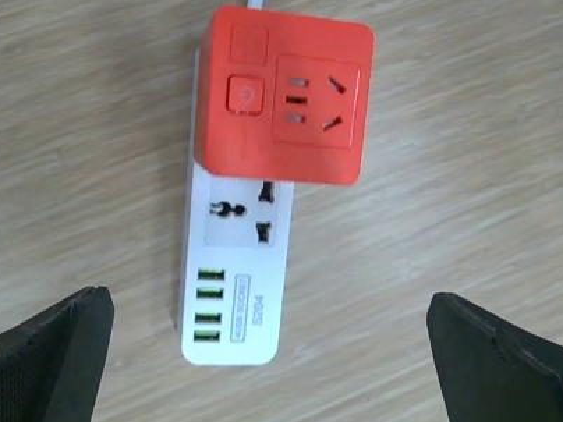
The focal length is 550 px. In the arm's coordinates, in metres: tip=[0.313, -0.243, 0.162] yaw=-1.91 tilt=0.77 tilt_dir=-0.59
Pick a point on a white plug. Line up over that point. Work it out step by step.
White plug: at (238, 219)
Spot straight below the gripper: (214, 243)
Error right in the image: about 0.012 m
Error up in the image: about 0.011 m
Image right, in the arm's axes = (cos(yaw), sin(yaw)) = (cos(-1.91), sin(-1.91)) = (-0.333, -0.943)
Image up, in the arm's axes = (-sin(yaw), cos(yaw)) = (0.943, -0.333)
Move = error right * image right + error up * image up = 0.012 * (-0.333, -0.943) + 0.011 * (0.943, -0.333) = (0.006, -0.015) m
New position = tip + move = (0.313, -0.243) + (0.006, -0.015) = (0.319, -0.258) m
Length of the move = sqrt(0.006^2 + (-0.015)^2) = 0.016 m
Lined up before the move (within 0.02 m)? 0.016 < 0.02, so yes
